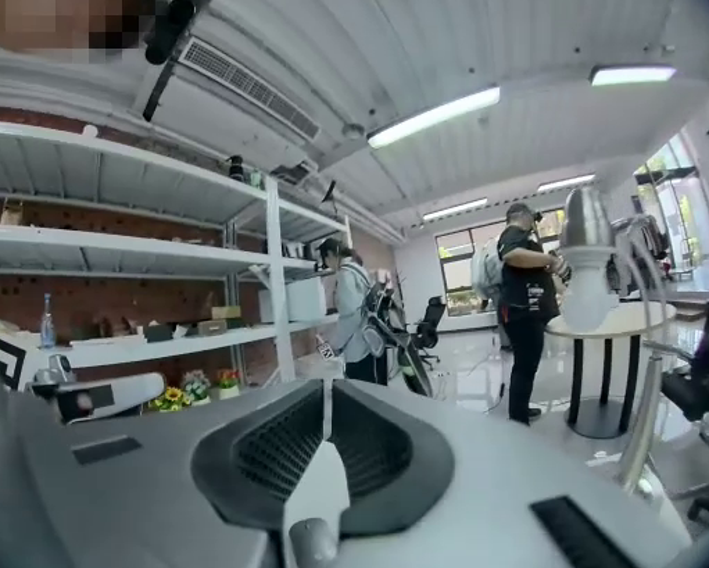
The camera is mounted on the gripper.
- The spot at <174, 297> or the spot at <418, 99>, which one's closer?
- The spot at <174, 297> is closest.
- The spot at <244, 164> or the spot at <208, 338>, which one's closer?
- The spot at <208, 338> is closest.
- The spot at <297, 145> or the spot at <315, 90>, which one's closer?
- The spot at <315, 90> is closest.
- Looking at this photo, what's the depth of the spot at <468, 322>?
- I'd estimate 4.58 meters.
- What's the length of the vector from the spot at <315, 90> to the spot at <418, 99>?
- It's about 0.97 meters.
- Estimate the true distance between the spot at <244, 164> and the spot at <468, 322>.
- Estimated: 5.10 meters.
